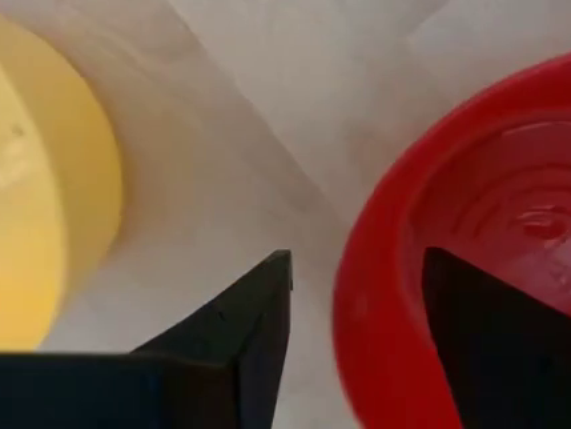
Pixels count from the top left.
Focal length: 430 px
Horizontal and vertical move so the jaws point at the yellow bowl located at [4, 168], in centimetres? No need to be exact. Answer: left by 12 centimeters; up by 1 centimeter
Going 3 centimeters along the direction the fingers point: short of the yellow bowl still? (Y/N) Answer: Y
